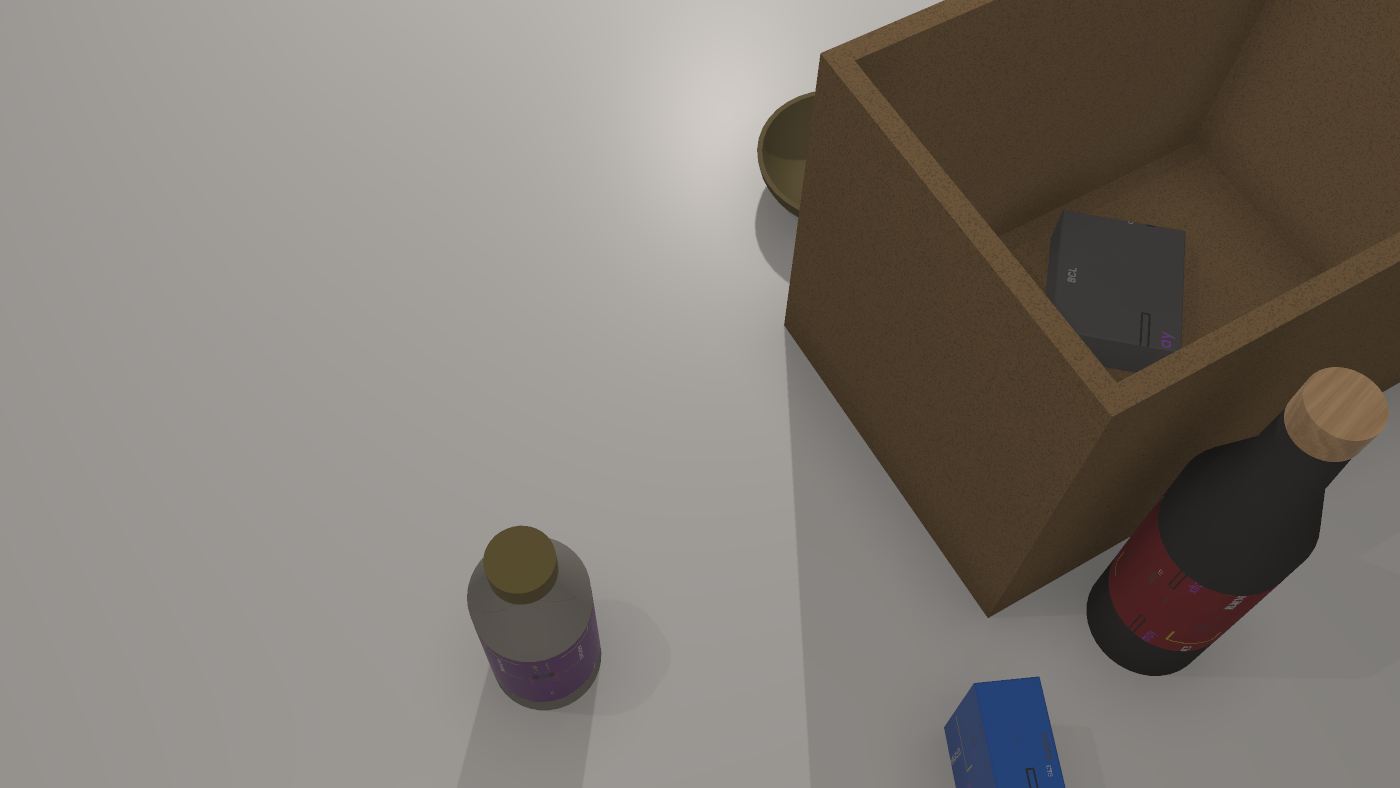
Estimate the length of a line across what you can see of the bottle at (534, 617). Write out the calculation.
True span ~ 5.1 cm
Opposite edges: (475, 627), (593, 608)
Span in the image = sqrt((593 - 475)**2 + (627 - 608)**2) = 120 px
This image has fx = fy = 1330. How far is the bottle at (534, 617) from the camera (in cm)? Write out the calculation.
Depth = focal length * true span / span in the image = 1330 * 5.1 / 120 = 56.5 cm
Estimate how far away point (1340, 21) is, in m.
0.680
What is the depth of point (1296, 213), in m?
0.768
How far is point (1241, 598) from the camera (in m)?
0.563
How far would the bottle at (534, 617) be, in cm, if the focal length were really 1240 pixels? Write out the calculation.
Depth = focal length * true span / span in the image = 1240 * 5.1 / 120 = 52.7 cm
